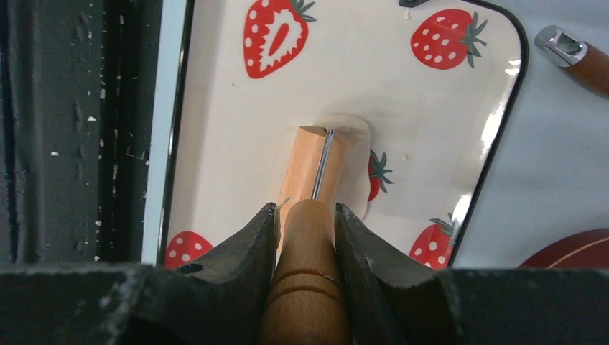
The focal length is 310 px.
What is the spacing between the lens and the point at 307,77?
0.241m

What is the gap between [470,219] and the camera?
30.6 centimetres

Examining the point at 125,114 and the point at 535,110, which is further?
the point at 535,110

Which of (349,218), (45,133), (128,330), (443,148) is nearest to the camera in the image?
(128,330)

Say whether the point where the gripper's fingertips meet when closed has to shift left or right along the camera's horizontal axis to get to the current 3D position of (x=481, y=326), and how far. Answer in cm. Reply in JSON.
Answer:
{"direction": "right", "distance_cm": 1.8}

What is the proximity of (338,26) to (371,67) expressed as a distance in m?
0.040

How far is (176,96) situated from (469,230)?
293 millimetres

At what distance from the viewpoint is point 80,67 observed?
215 millimetres

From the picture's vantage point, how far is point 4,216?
0.233 meters

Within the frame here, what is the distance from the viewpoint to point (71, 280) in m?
0.034

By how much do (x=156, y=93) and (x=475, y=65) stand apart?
0.259 m

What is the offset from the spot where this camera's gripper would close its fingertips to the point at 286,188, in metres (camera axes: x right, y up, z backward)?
(-0.015, 0.006, -0.082)

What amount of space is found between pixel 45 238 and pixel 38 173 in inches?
2.15

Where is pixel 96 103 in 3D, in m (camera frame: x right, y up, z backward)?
(-0.154, 0.051, -0.223)

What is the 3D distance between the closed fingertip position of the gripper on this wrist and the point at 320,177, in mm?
72

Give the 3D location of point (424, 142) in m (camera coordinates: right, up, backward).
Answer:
(0.104, 0.027, -0.272)

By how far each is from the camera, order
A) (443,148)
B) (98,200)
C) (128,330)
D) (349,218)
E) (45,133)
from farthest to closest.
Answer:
1. (443,148)
2. (98,200)
3. (45,133)
4. (349,218)
5. (128,330)

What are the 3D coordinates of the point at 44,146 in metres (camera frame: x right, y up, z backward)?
(-0.194, 0.020, -0.225)

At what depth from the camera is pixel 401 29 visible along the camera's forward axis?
241 millimetres

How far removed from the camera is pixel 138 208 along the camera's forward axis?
0.883 ft

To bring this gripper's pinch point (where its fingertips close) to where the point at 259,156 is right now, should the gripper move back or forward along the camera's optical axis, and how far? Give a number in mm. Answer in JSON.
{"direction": "forward", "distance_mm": 104}

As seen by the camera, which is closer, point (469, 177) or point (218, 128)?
point (218, 128)

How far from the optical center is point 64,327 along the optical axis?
3.2cm

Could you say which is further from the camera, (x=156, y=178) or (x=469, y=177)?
(x=469, y=177)

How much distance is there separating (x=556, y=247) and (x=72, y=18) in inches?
18.71

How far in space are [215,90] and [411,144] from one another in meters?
0.169

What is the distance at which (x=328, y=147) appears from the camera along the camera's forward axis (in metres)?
0.218
